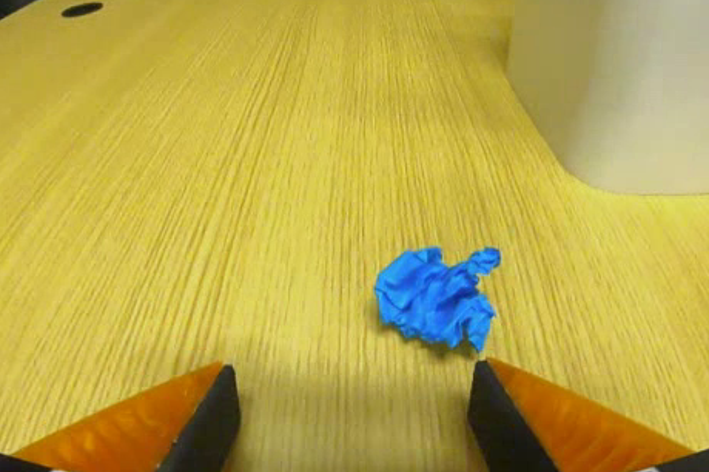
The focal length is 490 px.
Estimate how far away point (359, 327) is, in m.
0.175
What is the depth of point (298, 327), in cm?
17.3
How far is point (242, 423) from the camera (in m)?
0.141
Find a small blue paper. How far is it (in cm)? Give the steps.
Position in the image: (438, 309)
Opposite edges: (375, 288), (488, 301)
Apparent size = sqrt((488 - 375)^2 + (301 - 288)^2) = 114 px
True size ≈ 4.2 cm
Distance from the camera = focal length * true size / apparent size = 490 * 4.2 / 114 = 18.1 cm
